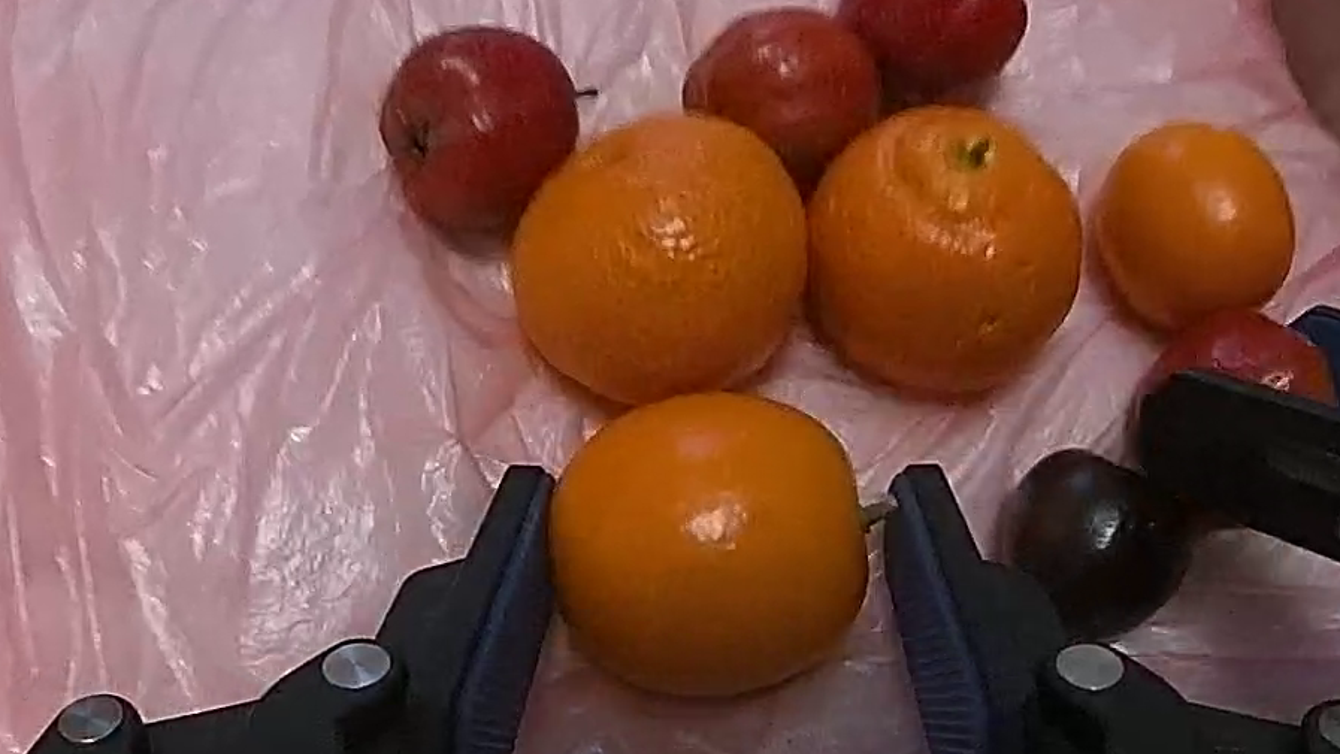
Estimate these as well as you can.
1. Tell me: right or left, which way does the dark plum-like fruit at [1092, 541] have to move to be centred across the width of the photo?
left
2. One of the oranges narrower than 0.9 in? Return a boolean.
false
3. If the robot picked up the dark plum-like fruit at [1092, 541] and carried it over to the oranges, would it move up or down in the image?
up
